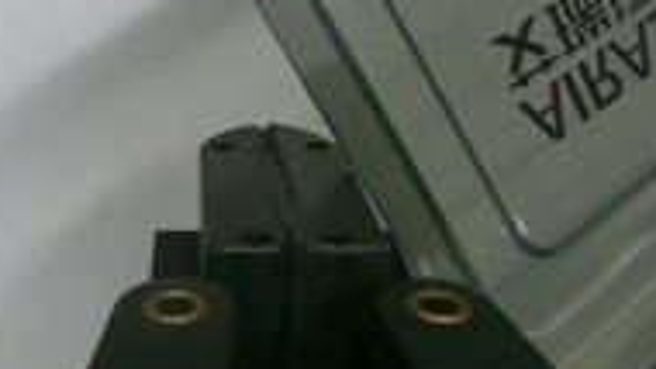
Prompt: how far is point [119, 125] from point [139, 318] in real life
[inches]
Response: Roughly 2.6 inches

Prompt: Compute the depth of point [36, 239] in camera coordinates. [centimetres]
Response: Roughly 12.1 centimetres

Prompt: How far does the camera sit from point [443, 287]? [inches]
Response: Roughly 3.3 inches

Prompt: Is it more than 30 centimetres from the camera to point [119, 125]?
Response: No

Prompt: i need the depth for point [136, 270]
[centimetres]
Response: Roughly 12.2 centimetres

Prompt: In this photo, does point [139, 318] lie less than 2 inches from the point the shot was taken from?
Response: No

